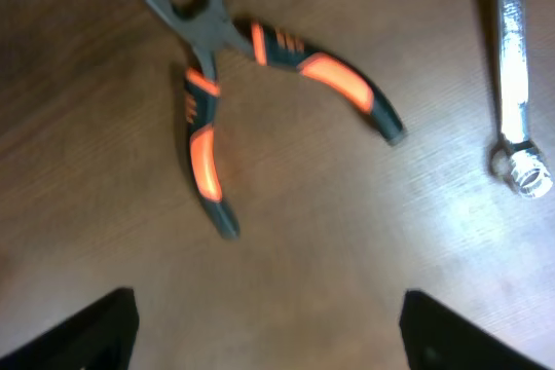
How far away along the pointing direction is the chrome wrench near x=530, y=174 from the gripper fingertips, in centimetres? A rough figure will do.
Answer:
10 centimetres.
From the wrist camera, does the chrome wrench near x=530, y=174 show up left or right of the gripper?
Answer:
Right.
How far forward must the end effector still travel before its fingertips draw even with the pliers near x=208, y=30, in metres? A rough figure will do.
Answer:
0.10 metres.
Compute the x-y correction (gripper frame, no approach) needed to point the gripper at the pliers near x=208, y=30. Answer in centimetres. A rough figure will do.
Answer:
Left: 3 centimetres, then up: 7 centimetres.
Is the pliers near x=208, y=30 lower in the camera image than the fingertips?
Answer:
No.
